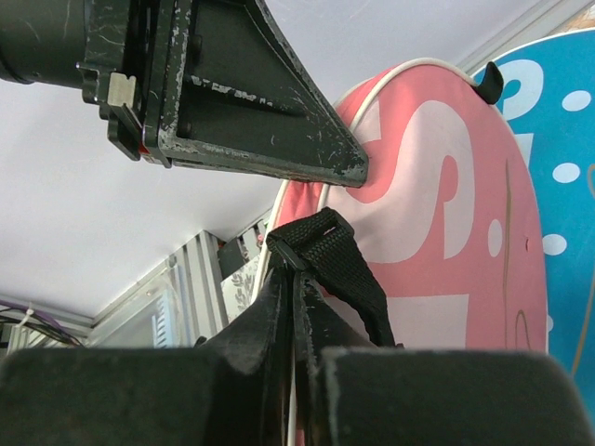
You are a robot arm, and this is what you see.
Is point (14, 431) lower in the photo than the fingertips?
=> Yes
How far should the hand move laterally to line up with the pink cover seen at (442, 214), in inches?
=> Right 2.7 in
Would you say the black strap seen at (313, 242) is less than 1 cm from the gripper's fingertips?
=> No
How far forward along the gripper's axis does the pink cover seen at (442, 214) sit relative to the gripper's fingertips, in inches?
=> 1.6 in
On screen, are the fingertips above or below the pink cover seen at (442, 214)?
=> Below
